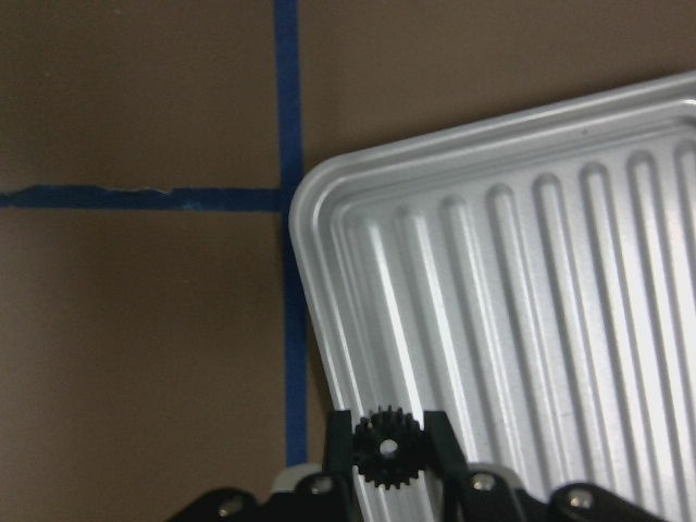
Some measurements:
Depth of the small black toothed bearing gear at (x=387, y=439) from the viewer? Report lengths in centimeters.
Close to 14.4 cm.
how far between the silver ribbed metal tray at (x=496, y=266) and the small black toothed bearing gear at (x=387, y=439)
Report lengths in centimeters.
Looks like 10.9 cm.
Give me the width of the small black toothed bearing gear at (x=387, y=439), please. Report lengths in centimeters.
About 1.9 cm.
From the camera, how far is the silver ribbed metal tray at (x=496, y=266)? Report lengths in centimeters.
Depth: 22.5 cm.
